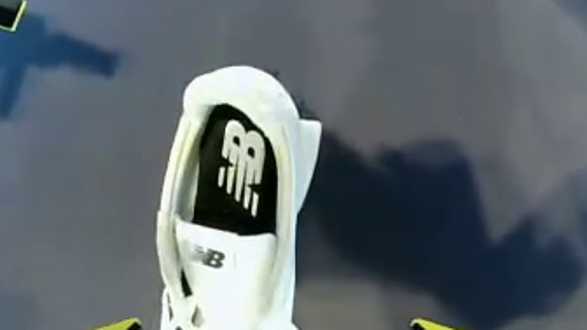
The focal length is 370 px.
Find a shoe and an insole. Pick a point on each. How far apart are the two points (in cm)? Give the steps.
Shoe: pixel (243, 147), depth: about 24.4 cm
Insole: pixel (236, 185), depth: about 24.7 cm
Gap in the image plane: about 2.6 cm
Depth gap = 24.7 - 24.4 = 0.3 cm
Total distance = sqrt(gap in the image plane^2 + depth gap^2) = sqrt(2.6^2 + 0.3^2) = 2.6 cm
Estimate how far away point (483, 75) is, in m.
0.267
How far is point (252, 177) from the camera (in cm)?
24.5
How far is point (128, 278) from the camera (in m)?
0.297
